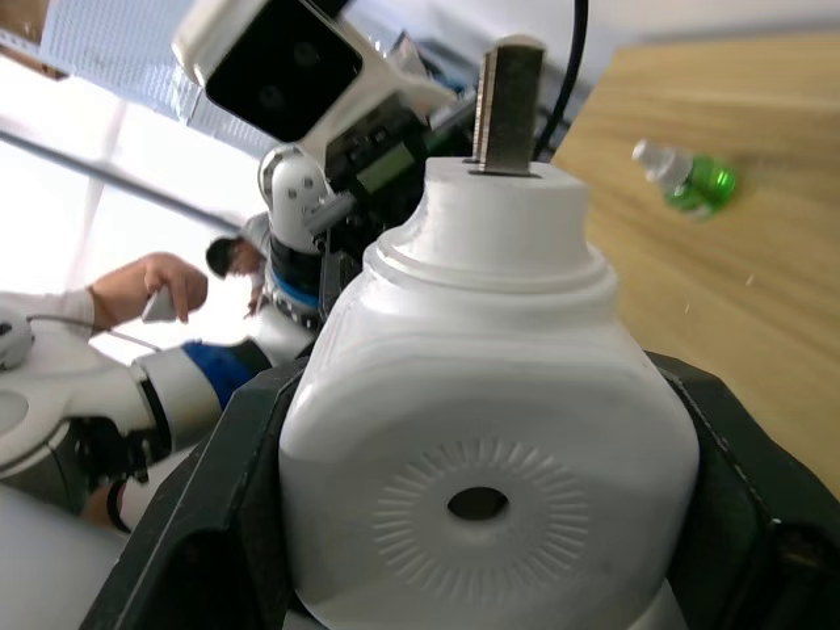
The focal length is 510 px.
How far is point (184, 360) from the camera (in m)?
0.331
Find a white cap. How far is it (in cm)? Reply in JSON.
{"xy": [670, 167], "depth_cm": 38.7}
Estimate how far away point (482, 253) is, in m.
0.066
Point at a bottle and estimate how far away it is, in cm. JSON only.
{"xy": [698, 184], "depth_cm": 39.7}
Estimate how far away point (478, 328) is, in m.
0.064
